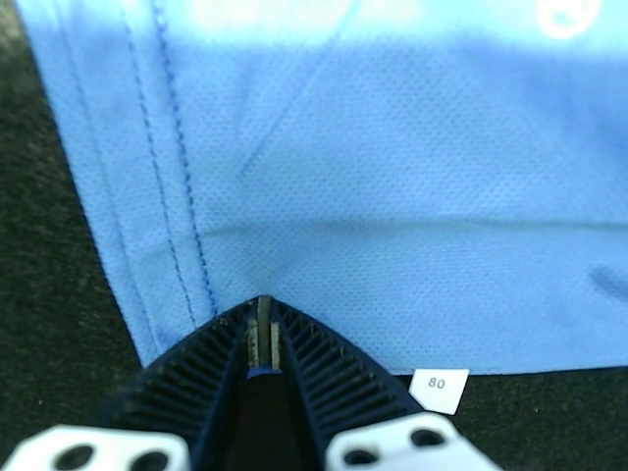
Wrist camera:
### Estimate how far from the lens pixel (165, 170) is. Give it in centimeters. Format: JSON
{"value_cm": 11.2}

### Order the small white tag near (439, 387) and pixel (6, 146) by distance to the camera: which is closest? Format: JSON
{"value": "pixel (6, 146)"}

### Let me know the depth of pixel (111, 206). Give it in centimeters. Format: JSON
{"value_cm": 11.4}

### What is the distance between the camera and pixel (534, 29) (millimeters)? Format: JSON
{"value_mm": 107}

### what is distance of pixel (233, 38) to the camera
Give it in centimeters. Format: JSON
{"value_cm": 10.4}

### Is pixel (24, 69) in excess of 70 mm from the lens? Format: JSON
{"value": true}

